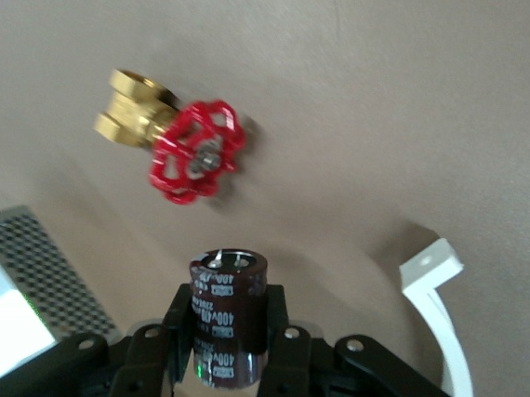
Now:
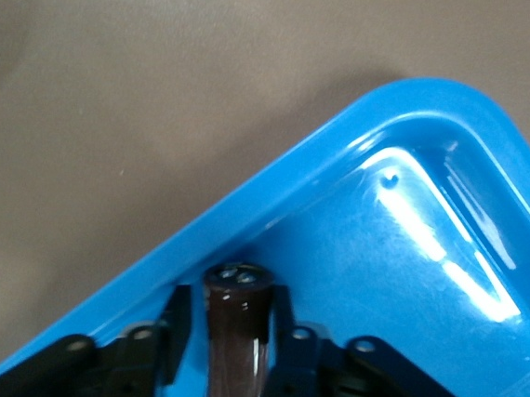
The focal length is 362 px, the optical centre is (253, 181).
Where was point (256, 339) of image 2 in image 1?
moved
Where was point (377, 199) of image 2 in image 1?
out of view
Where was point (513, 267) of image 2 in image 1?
out of view
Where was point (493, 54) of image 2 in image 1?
out of view
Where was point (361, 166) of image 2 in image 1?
out of view
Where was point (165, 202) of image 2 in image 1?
out of view
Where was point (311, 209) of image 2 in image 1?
out of view
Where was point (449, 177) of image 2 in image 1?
out of view
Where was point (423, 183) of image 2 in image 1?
out of view
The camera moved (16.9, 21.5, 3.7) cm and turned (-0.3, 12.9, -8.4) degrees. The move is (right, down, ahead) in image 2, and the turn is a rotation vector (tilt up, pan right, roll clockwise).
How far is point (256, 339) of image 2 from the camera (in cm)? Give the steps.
In image 1: it moved, so can't triangulate
Depth by eye ≈ 13.8 cm
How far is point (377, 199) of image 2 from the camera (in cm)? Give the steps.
In image 1: out of view, so can't triangulate
Depth by eye ≈ 15.7 cm
